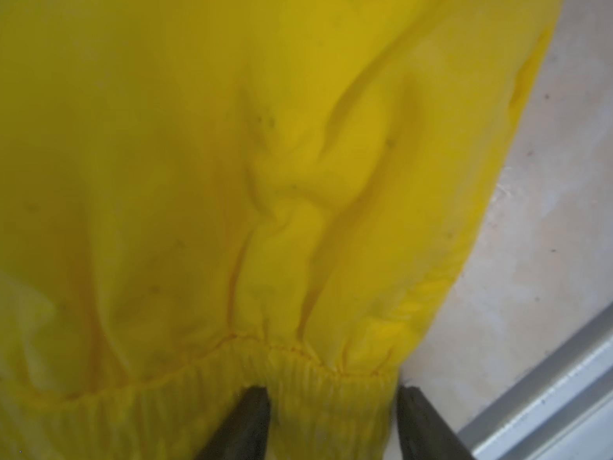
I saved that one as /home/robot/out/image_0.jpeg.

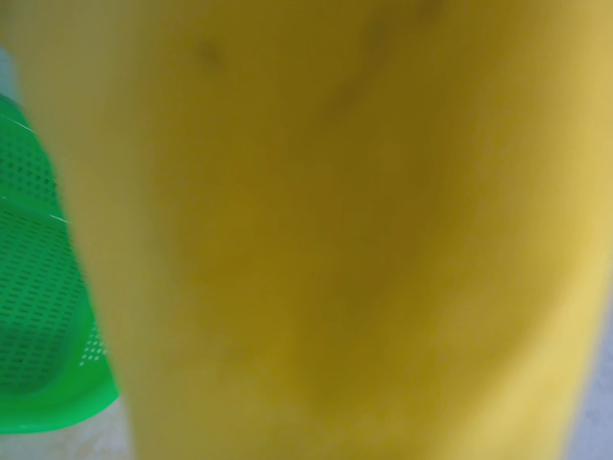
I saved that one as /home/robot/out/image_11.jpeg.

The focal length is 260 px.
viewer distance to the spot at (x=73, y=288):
13 in.
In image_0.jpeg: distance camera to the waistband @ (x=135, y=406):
3 in.
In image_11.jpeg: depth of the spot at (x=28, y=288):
12 in.
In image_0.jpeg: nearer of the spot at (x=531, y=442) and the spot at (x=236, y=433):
The spot at (x=236, y=433).
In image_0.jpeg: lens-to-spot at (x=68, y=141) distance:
3 in.
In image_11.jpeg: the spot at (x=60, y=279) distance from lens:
13 in.
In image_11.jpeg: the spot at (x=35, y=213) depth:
13 in.
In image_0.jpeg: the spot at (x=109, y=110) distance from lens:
3 in.
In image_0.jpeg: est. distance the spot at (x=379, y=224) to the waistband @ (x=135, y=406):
4 in.
